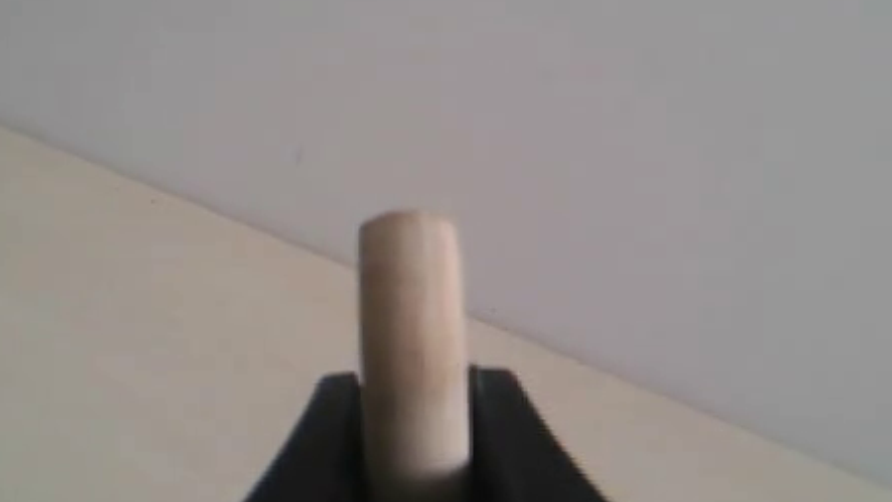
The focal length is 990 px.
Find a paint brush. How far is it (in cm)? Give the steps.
Position in the image: (411, 315)
Opposite edges: (364, 462), (469, 459)
Size in pixels = √((469 − 364)² + (462 − 459)²) = 105 px
Physical size ≈ 1.0 cm
Depth = focal length × physical size / size in pixels = 990 × 1.0 / 105 = 9.4 cm
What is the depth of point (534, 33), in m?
0.41
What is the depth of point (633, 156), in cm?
42.3
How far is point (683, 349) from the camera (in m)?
0.45
